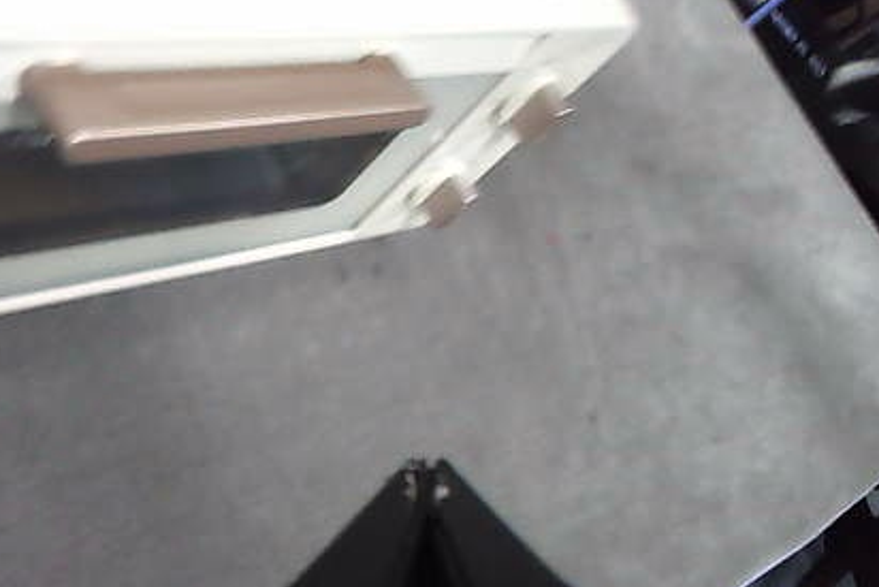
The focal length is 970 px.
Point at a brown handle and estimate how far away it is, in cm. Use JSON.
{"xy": [103, 116], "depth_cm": 25.3}
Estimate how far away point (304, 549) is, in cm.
44.5
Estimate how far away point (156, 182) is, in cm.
36.0
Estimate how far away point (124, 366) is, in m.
0.44
